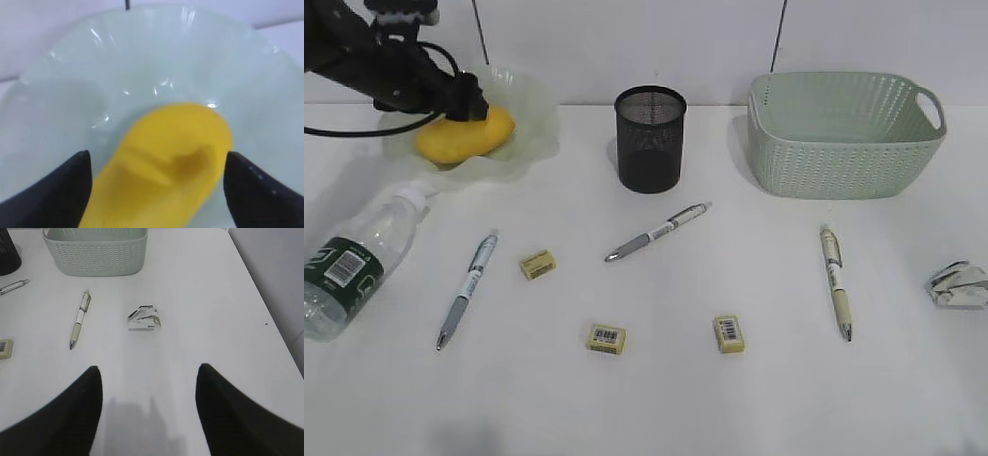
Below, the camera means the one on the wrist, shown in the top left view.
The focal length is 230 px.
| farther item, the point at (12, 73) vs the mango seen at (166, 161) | point at (12, 73) |
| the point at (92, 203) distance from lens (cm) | 13.5 |
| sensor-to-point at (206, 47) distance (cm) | 17.6 |
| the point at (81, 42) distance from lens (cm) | 16.0 |
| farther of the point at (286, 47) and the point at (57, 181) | point at (286, 47) |
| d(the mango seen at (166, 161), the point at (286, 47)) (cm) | 17.8 |
